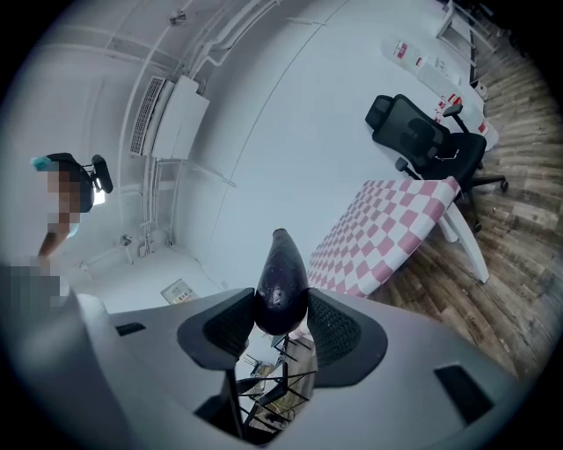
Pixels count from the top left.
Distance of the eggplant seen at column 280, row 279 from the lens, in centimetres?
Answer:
Roughly 10.2 centimetres.
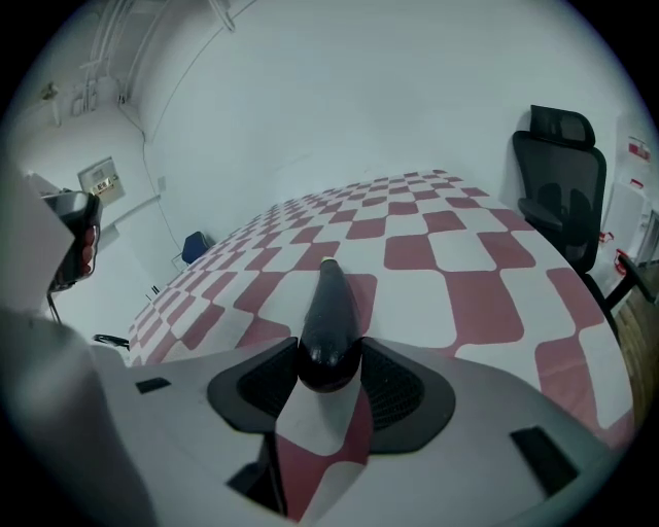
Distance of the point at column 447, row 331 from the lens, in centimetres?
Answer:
Roughly 10.9 centimetres.
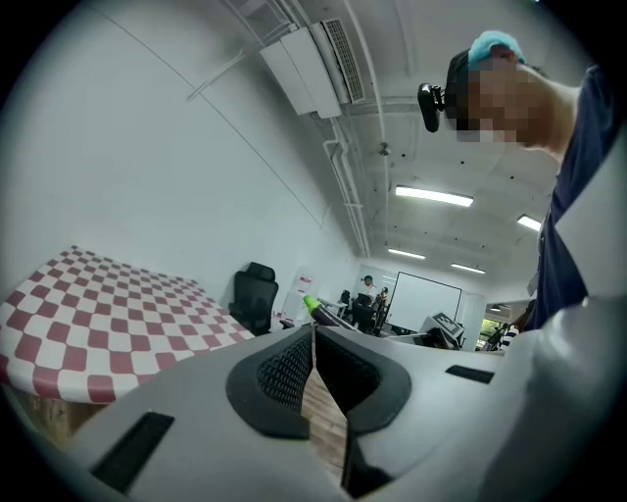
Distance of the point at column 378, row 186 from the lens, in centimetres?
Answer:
Roughly 269.6 centimetres.
